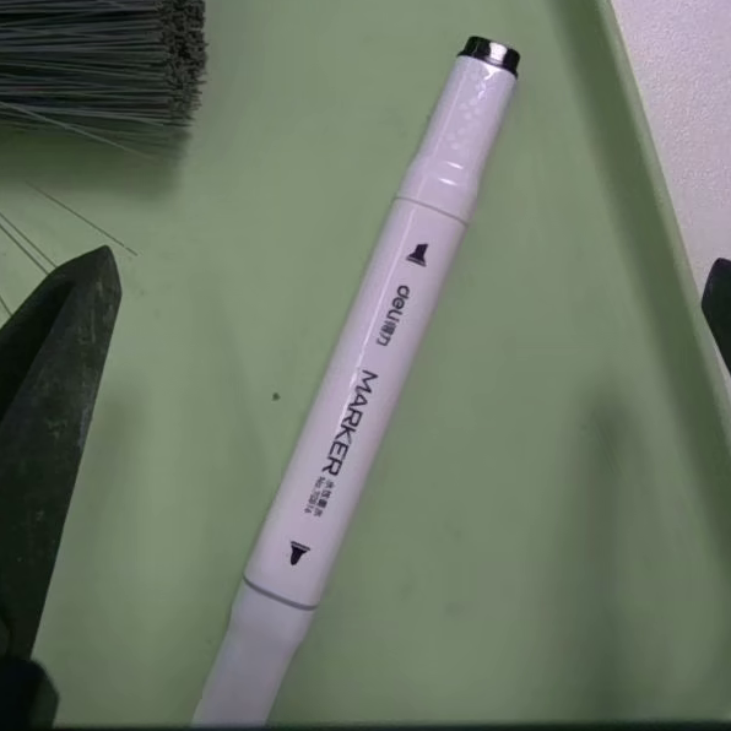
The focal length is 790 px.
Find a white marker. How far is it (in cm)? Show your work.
Pixel: (302, 531)
Edges: (326, 375), (396, 403)
Size in the image = √((396 − 326)² + (403 − 375)²) = 75 px
Real size ≈ 1.5 cm
Distance from the camera = focal length × real size / size in the image = 790 × 1.5 / 75 = 15.8 cm
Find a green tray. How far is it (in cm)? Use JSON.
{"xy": [552, 593], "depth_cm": 16.2}
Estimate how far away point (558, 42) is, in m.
0.17
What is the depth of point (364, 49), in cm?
16.9
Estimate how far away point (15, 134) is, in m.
0.17
